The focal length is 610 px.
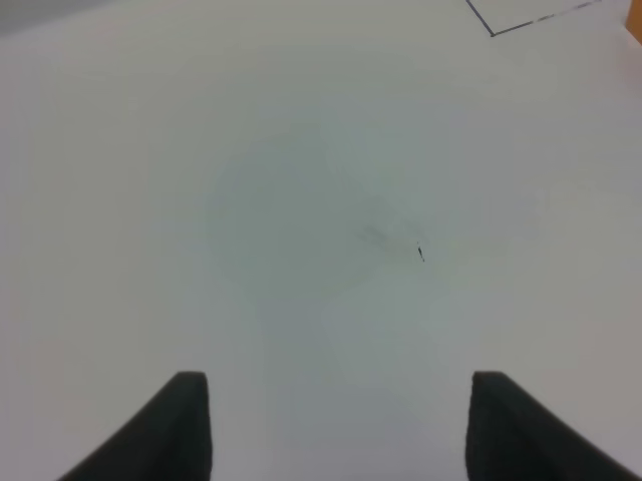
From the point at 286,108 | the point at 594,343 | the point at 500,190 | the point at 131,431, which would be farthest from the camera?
the point at 286,108

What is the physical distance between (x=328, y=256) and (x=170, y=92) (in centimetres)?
21.6

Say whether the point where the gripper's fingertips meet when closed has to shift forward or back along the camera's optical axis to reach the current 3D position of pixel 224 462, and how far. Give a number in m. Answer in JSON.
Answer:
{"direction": "forward", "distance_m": 0.221}

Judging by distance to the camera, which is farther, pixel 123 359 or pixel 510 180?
pixel 510 180

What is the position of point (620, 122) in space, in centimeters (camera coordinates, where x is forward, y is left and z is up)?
(43.0, -20.6, 8.5)

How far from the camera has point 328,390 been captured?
35.8 centimetres

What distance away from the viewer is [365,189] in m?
0.431

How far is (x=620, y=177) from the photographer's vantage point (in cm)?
40.7

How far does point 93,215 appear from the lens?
45.2 centimetres

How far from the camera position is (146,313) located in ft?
1.320

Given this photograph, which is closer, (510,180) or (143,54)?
(510,180)

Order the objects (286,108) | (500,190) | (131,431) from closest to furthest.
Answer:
(131,431) < (500,190) < (286,108)

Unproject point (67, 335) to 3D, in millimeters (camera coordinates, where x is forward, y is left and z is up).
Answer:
(402, 169, -59)

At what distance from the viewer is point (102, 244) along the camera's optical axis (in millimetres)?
437

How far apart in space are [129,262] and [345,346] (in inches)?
6.54

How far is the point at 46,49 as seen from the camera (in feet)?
1.853

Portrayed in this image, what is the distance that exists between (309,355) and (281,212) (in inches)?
4.34

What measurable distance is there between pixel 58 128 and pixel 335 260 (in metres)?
0.270

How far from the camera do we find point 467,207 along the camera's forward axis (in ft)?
1.347

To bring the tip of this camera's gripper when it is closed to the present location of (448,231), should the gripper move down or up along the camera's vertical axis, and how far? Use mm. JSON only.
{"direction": "up", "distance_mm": 39}

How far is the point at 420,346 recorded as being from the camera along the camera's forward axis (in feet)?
1.194

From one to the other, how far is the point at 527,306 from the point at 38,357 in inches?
12.18

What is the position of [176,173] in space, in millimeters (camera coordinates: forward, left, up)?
(464, 114, 54)

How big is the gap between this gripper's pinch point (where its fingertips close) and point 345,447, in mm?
231

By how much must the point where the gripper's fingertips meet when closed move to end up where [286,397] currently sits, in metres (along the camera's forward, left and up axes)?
(0.235, 0.027, -0.060)

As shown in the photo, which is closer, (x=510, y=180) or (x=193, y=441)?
(x=193, y=441)

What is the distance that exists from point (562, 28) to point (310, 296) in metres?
0.299
